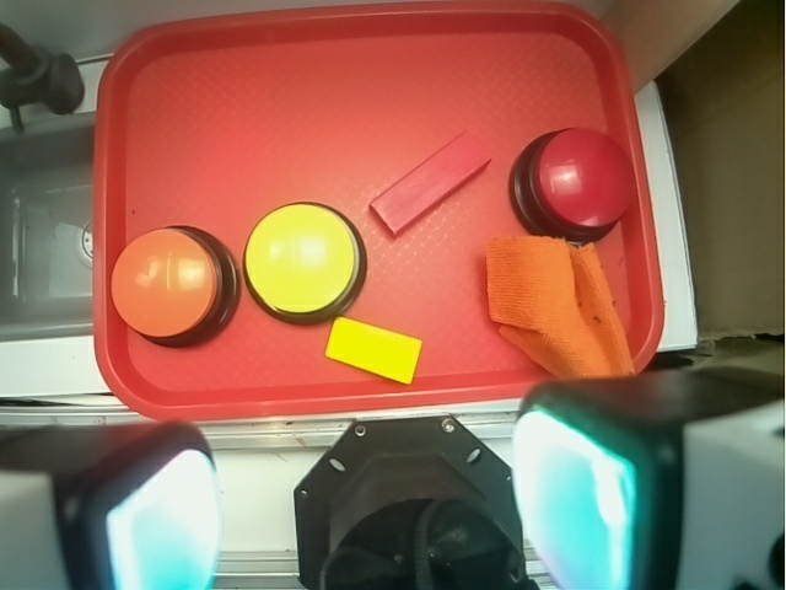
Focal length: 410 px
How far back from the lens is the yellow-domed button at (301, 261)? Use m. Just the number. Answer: 0.280
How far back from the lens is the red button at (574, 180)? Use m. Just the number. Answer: 0.269
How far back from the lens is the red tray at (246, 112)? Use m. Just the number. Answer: 0.315
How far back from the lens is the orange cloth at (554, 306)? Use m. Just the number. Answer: 0.254
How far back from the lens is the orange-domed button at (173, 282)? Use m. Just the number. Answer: 0.269
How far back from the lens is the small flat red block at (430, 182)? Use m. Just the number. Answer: 0.296
